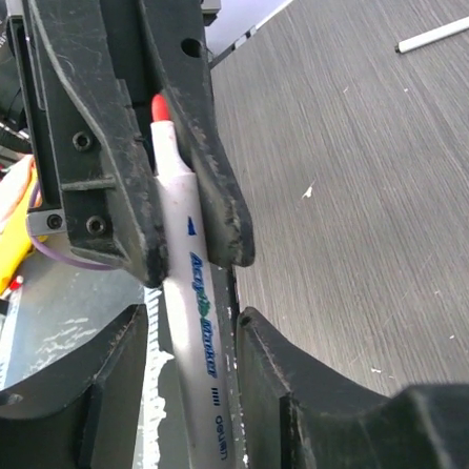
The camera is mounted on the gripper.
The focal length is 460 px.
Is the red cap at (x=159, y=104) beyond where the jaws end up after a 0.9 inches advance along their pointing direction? Yes.
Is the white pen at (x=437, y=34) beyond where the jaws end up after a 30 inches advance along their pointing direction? No.
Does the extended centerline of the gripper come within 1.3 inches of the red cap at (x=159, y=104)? No.
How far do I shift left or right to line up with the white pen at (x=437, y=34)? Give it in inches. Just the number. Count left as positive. -8.8
